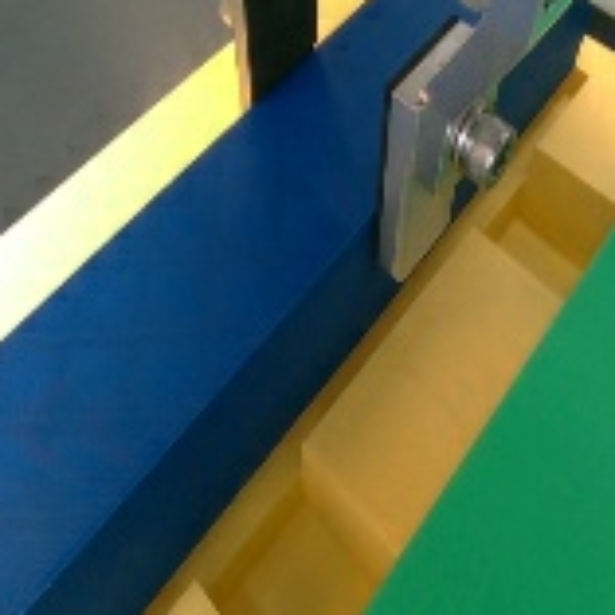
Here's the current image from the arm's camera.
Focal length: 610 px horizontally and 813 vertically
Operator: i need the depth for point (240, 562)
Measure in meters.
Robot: ~0.150 meters
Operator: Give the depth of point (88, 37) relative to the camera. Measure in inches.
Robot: ~11.9 inches
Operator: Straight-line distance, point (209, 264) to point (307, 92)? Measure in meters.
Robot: ~0.047 meters
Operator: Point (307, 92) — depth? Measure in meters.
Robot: ~0.157 meters
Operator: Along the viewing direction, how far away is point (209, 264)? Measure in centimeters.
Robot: ~13.3 centimeters
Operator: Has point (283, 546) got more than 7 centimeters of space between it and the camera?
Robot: Yes
